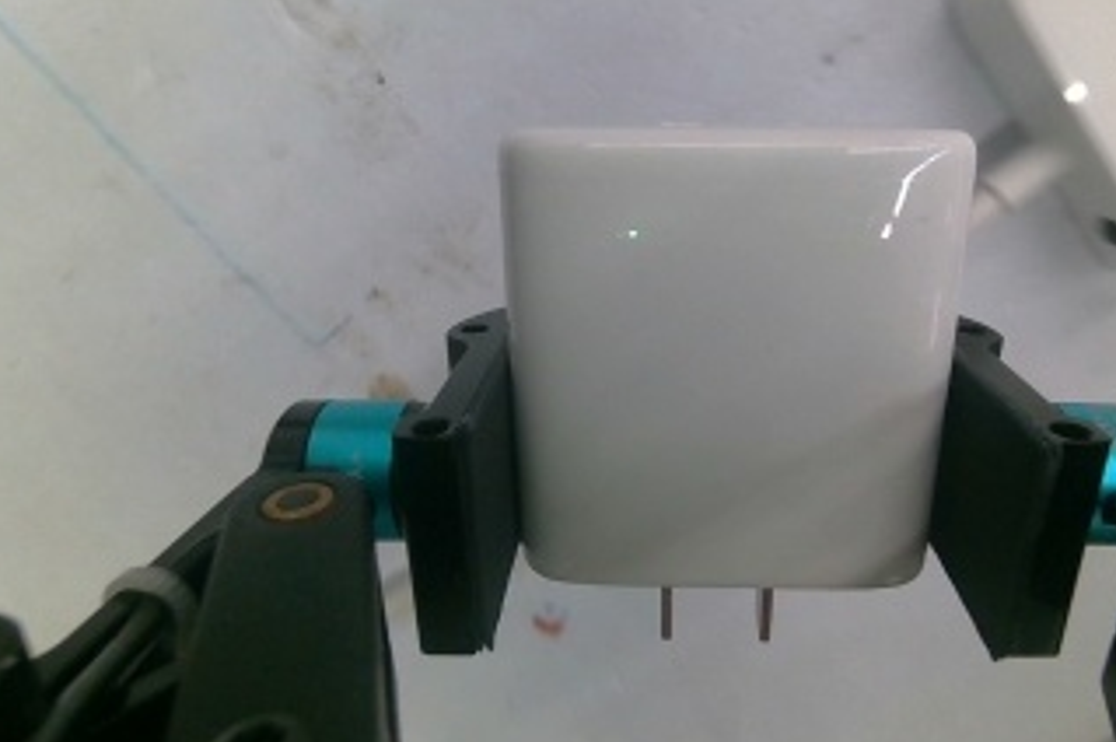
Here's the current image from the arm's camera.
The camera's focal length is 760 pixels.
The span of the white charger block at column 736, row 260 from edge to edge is 0.049m.
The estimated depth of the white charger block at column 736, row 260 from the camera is 0.080m.
